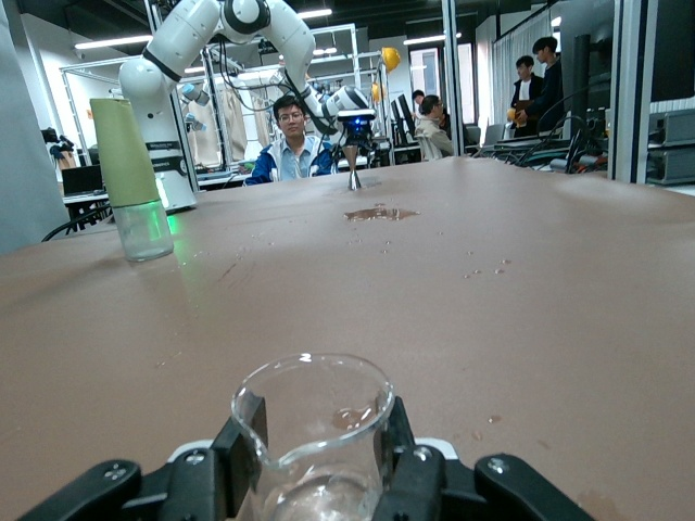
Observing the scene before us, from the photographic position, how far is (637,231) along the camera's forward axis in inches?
17.83

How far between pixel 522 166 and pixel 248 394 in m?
1.30

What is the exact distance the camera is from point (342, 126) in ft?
3.67

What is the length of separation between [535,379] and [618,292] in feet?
0.46

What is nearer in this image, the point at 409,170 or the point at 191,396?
the point at 191,396

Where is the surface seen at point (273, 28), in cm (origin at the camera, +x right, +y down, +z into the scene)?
(-21.3, -64.6, 115.5)

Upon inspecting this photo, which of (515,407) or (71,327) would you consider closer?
(515,407)

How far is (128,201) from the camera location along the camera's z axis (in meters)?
0.61

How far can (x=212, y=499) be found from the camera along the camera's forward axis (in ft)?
0.29

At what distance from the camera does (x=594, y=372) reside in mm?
224

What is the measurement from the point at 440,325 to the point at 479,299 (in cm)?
5.4

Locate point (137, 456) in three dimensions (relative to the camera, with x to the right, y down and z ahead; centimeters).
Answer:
(-10.6, 9.7, 20.8)

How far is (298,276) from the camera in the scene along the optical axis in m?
0.46

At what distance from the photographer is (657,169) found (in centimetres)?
72.7

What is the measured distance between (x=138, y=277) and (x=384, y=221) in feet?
1.21

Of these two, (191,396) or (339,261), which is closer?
(191,396)

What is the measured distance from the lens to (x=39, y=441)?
230 millimetres
